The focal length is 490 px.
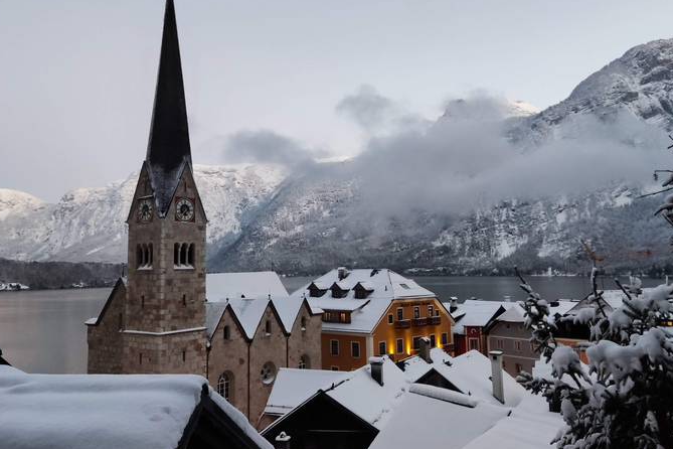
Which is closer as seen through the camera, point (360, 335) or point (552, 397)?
point (552, 397)

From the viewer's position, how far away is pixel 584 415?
4.59 meters

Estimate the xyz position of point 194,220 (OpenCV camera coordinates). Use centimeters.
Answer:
(-824, -19, 2798)

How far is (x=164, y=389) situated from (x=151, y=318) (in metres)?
23.8

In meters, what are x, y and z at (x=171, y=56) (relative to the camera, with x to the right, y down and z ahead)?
(-9.70, -9.82, 28.48)

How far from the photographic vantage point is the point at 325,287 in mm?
51658

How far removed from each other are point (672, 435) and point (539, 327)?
1.47 m

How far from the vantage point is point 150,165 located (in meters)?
27.5

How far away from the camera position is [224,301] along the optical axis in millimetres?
32918

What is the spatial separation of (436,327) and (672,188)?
46.3 meters

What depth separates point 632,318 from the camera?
462cm

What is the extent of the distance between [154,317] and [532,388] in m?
24.3

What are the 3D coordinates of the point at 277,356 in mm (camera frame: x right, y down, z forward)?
(-4502, 10017, 36407)

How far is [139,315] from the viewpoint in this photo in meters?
26.4

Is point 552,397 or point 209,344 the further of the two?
point 209,344

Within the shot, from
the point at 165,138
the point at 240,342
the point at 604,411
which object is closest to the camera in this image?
the point at 604,411

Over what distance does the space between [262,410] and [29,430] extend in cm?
3315

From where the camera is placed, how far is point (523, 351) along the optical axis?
46.7 metres

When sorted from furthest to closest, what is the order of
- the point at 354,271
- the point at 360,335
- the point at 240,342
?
the point at 354,271 > the point at 360,335 > the point at 240,342

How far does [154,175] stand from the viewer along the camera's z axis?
27114mm

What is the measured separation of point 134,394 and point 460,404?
1337cm

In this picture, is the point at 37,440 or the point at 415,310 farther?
the point at 415,310

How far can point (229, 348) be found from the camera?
105 ft
